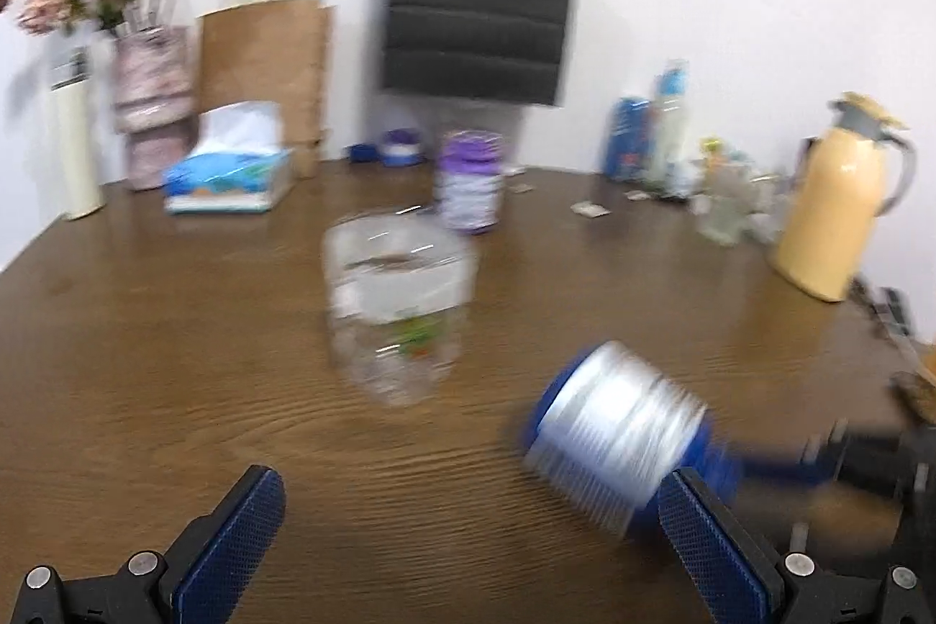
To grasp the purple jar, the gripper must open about 68 millimeters.
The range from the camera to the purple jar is 417 millimeters.
